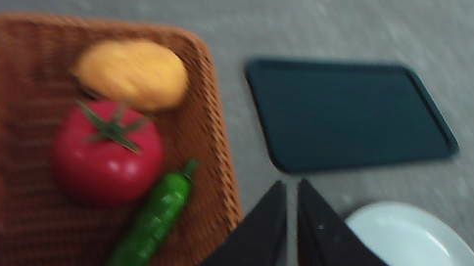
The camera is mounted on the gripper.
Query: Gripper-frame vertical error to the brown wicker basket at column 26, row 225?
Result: 14.1 centimetres down
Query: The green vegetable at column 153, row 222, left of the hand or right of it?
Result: left
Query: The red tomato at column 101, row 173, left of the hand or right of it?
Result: left
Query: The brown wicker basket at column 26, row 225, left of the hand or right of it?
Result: left
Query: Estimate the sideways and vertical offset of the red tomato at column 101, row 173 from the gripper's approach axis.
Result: 13.7 centimetres left; 9.9 centimetres down
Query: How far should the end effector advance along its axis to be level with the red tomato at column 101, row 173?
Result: 17.1 centimetres
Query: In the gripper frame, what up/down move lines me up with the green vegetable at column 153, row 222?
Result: 14.4 centimetres down
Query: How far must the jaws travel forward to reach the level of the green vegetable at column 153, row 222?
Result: 17.5 centimetres
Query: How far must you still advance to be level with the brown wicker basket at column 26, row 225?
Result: 16.9 centimetres
